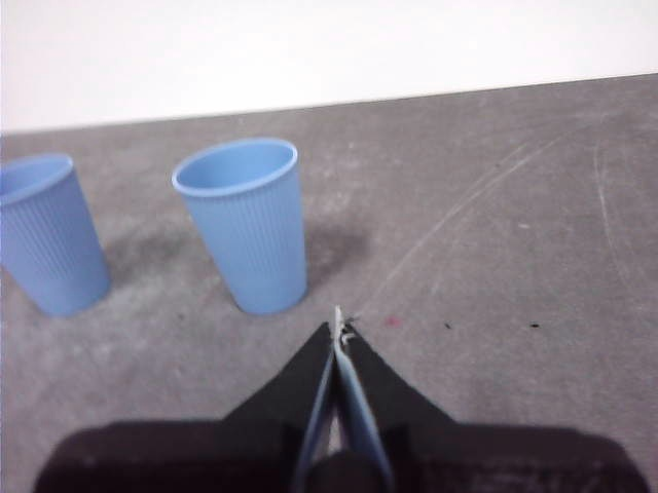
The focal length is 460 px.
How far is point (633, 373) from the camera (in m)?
0.249
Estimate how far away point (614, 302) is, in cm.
29.5
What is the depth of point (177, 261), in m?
0.416
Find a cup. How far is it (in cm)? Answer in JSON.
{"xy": [261, 249], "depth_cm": 30.0}
